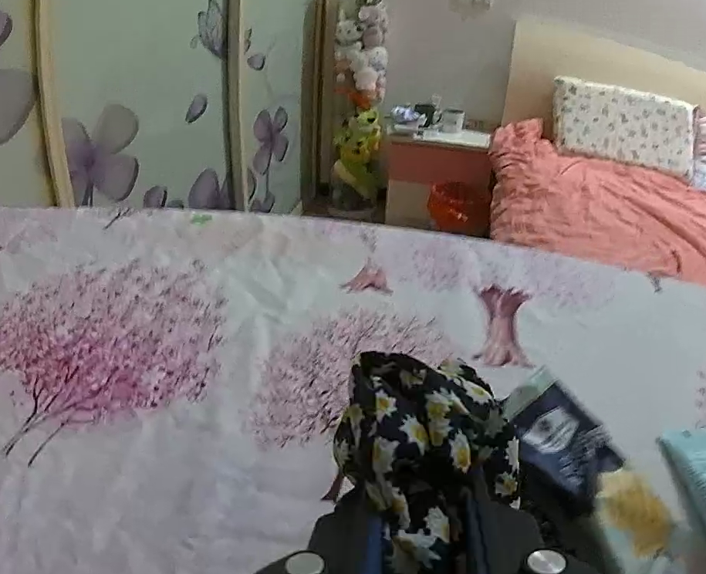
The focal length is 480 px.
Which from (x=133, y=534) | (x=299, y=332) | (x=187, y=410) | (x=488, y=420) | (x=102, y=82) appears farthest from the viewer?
(x=102, y=82)

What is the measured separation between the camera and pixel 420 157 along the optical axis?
187.8 centimetres

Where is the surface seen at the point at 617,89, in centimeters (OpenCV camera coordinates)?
(106.2, -88.5, 165.9)

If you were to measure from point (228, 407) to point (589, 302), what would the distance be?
0.27 m

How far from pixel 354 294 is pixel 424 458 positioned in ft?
0.78

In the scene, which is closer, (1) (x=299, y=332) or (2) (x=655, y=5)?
(1) (x=299, y=332)

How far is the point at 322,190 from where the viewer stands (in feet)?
7.63

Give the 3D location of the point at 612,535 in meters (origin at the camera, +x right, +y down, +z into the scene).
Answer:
(0.093, 0.089, 0.136)

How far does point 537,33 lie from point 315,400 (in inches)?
81.15

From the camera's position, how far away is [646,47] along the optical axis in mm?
1665

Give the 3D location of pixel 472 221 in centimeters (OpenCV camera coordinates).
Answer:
(42.2, -24.4, 165.9)

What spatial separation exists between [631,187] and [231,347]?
1.65 m

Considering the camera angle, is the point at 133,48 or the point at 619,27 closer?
the point at 133,48

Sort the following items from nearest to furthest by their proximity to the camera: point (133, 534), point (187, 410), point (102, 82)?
point (133, 534) < point (187, 410) < point (102, 82)

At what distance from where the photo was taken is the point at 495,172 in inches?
61.08

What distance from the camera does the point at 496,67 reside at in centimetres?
192.0

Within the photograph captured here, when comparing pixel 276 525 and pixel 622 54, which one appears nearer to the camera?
pixel 276 525

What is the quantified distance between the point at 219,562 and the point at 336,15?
7.088 ft

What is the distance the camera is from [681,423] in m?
0.23

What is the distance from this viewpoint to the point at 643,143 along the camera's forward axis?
164.1 cm

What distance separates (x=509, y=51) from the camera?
1.87m

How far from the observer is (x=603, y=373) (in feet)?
0.87

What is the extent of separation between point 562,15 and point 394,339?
2097 millimetres
